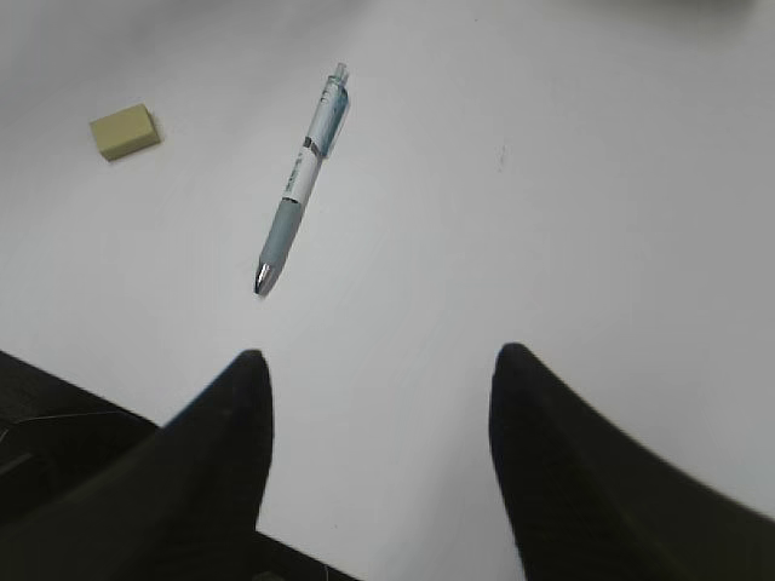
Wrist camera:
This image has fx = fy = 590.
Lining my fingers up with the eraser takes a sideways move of 13.9 cm left.
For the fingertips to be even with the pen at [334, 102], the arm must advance 25.4 cm.
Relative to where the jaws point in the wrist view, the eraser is 0.4 cm up.
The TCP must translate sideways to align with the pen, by 2.4 cm left.
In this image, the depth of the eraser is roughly 33.2 cm.
